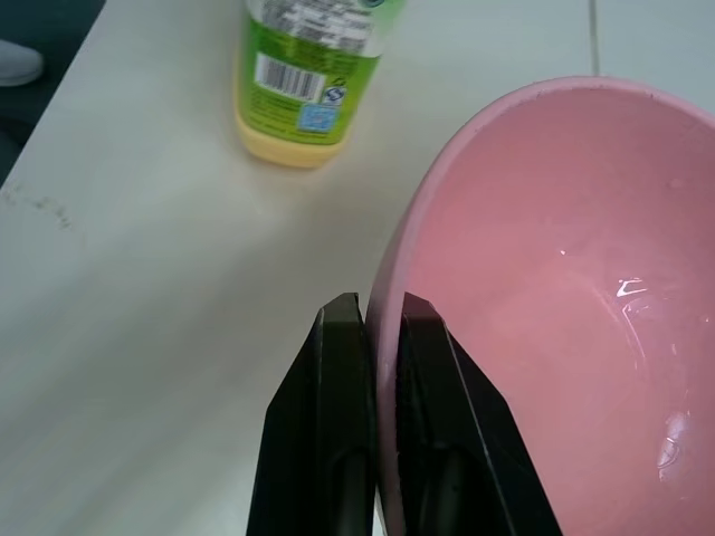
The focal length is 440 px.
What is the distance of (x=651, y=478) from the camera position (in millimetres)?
149

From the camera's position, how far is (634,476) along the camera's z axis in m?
0.149

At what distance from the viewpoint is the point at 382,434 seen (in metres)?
0.068

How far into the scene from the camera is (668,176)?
131 millimetres

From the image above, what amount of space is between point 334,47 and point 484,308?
10.6 centimetres

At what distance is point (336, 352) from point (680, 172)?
0.123 meters

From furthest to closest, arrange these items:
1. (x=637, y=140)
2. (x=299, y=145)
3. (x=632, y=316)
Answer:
(x=299, y=145)
(x=632, y=316)
(x=637, y=140)

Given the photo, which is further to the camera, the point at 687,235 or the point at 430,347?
the point at 687,235

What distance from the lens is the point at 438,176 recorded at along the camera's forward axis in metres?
0.081

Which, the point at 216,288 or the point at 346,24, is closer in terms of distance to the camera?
the point at 346,24

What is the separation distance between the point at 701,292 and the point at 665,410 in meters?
0.043

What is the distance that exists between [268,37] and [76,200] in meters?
0.112

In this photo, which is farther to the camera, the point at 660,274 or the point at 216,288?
the point at 216,288

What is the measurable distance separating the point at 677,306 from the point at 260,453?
159 mm

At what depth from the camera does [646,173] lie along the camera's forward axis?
0.132m

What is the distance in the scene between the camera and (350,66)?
168mm

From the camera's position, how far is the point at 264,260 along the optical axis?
0.209 metres

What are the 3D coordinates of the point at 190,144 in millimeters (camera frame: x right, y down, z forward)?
(-78, -60, 212)

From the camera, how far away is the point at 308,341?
0.073 m

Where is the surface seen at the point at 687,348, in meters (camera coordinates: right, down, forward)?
(0.119, 0.029, 0.154)

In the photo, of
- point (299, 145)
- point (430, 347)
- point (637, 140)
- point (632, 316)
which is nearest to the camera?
point (430, 347)

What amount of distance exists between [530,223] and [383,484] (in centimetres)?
10.6

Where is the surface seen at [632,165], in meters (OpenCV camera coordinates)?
(0.084, -0.030, 0.130)
